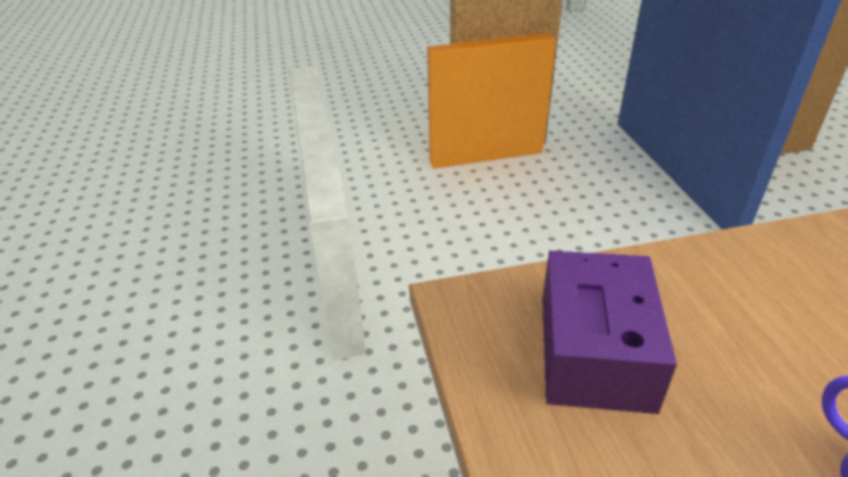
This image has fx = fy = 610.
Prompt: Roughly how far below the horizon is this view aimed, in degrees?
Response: roughly 39 degrees

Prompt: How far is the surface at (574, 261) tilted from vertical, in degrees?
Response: roughly 90 degrees

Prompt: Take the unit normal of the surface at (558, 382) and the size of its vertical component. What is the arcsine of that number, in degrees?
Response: roughly 0 degrees

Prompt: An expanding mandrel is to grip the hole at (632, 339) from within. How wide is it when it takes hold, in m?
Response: roughly 0.019 m

